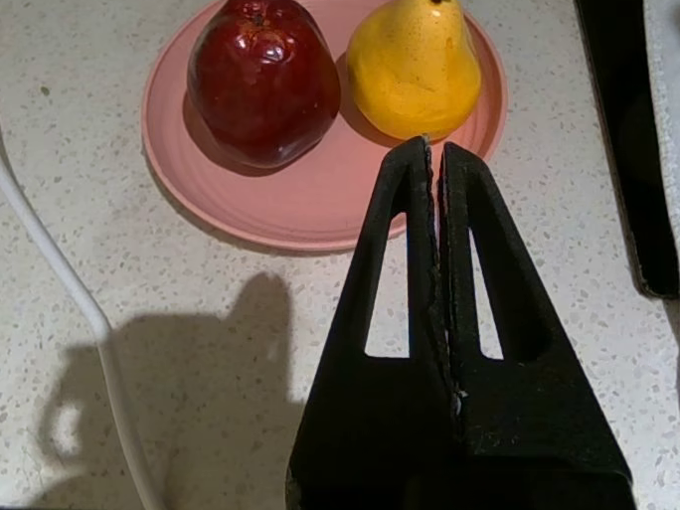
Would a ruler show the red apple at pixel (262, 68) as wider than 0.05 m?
yep
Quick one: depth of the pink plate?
Depth: 0.344 m.
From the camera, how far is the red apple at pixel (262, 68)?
Maybe 0.296 m.
